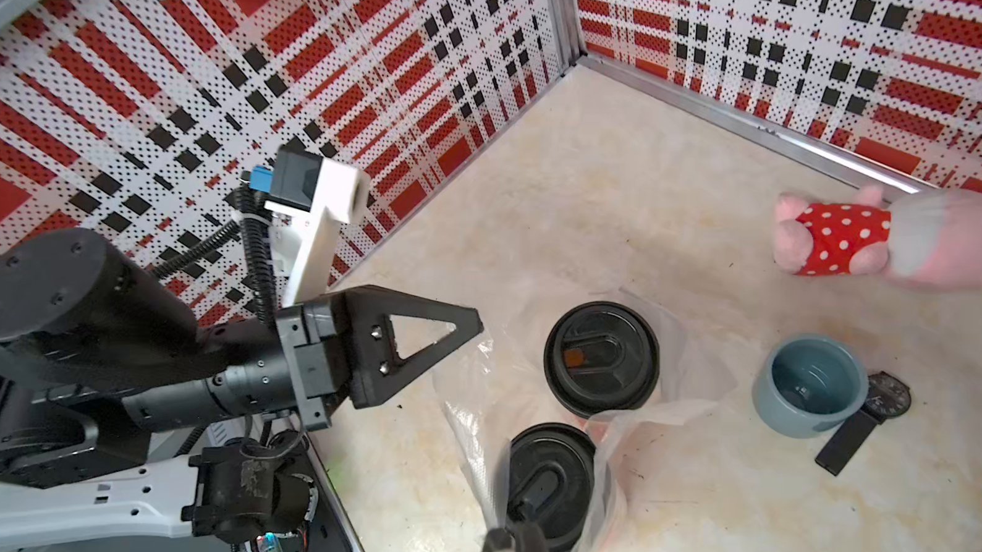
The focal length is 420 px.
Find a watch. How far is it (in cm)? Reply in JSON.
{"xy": [890, 400], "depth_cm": 39.6}
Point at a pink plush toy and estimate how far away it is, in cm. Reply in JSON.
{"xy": [935, 243], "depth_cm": 37.4}
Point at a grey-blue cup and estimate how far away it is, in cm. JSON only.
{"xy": [812, 379], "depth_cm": 41.1}
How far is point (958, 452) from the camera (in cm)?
37.1
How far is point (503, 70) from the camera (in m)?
0.73
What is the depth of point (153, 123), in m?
0.47
